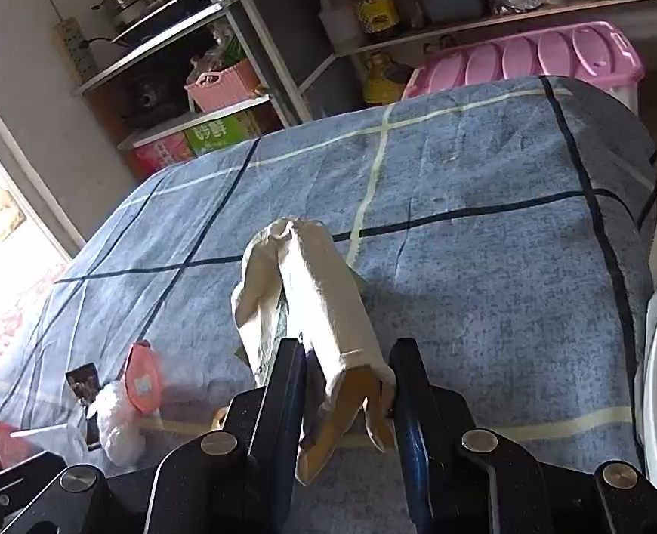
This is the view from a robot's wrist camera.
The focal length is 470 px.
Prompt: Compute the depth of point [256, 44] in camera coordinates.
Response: Its depth is about 1035 mm.

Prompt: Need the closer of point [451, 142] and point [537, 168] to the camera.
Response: Point [537, 168] is closer to the camera.

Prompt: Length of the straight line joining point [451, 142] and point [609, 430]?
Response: ~275 mm

